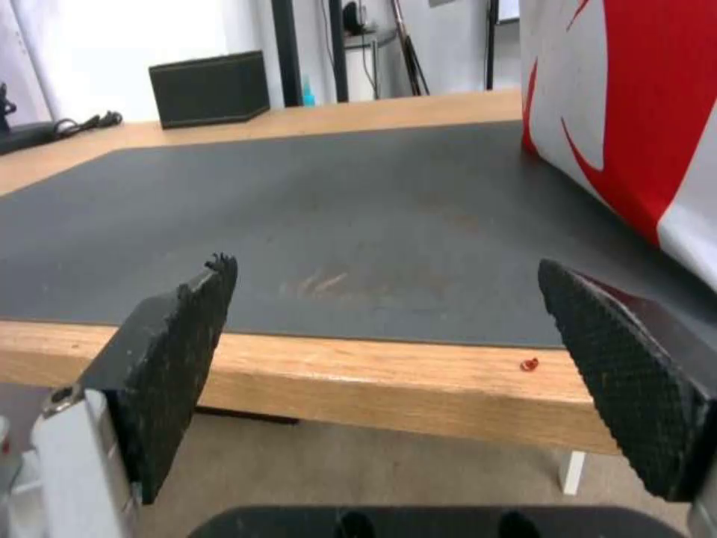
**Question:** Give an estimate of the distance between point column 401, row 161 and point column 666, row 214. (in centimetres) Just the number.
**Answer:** 26.1

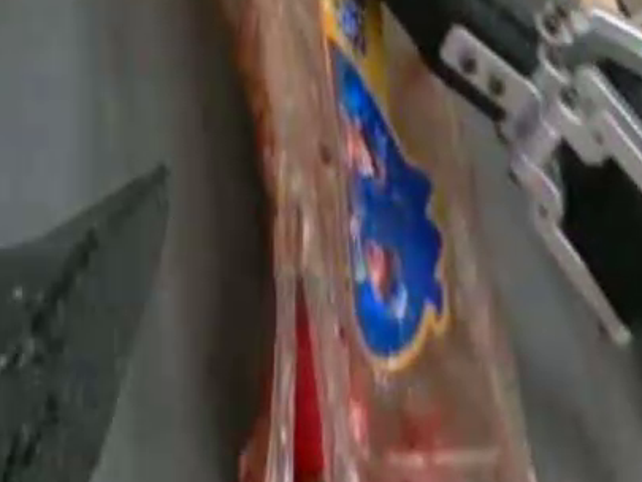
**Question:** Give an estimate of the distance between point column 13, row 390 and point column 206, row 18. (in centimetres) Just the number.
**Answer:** 15.5

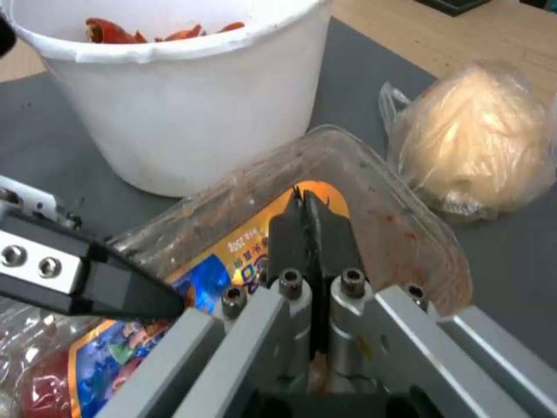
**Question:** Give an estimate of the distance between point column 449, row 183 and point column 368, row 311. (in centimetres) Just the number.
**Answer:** 12.9

